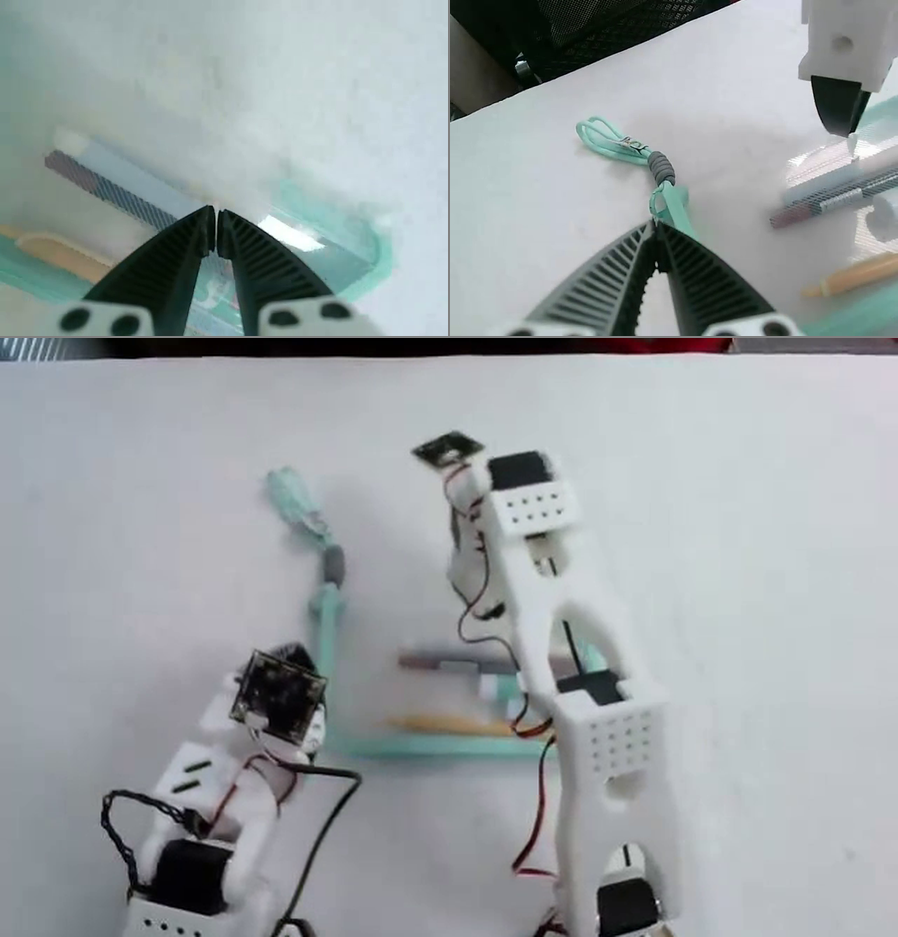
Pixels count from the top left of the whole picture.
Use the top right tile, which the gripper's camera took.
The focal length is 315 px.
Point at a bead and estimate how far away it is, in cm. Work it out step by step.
Pixel: (660, 166)
Endpoints: (652, 172), (671, 164)
Size in pixels = sqrt((671 - 652)^2 + (172 - 164)^2) = 21 px
Actual size ≈ 1.8 cm
Distance from the camera = focal length * actual size / size in pixels = 315 * 1.8 / 21 = 27.0 cm
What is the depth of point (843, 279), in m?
0.188
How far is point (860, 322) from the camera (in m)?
0.174
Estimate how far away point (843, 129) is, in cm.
17.2
